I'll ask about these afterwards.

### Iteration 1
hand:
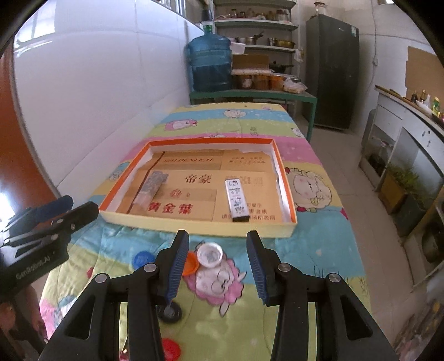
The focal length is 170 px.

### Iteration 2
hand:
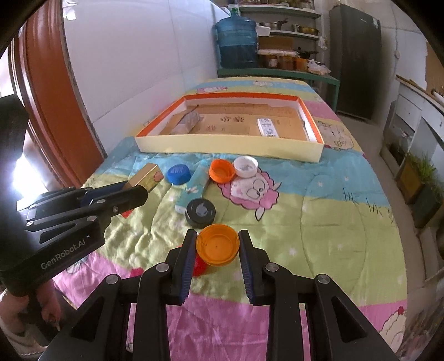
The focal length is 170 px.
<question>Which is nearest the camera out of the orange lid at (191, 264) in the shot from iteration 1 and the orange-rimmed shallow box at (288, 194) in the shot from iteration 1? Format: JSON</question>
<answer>{"result": "orange lid"}</answer>
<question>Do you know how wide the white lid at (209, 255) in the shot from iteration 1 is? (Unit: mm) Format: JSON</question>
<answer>{"result_mm": 32}</answer>
